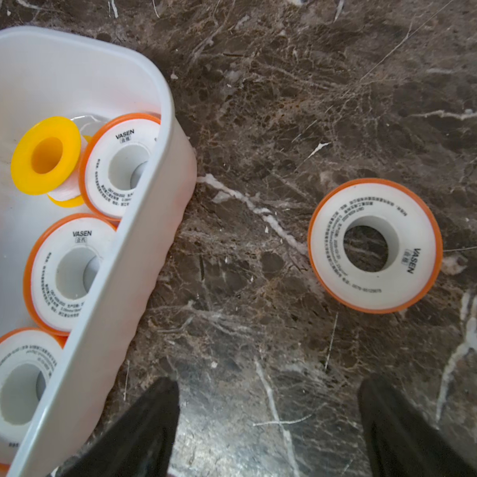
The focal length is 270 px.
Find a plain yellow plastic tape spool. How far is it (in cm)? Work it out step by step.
Location: (45, 154)
Endpoints: (18, 188), (74, 124)
Span in the image = sqrt((74 - 18)**2 + (188 - 124)**2) = 85 px
Physical span ~ 5.8 cm
Distance = focal length * physical span / span in the image = 270 * 5.8 / 85 = 18.4 cm
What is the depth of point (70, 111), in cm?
21.4
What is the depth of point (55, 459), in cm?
13.3
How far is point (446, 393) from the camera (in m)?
0.15
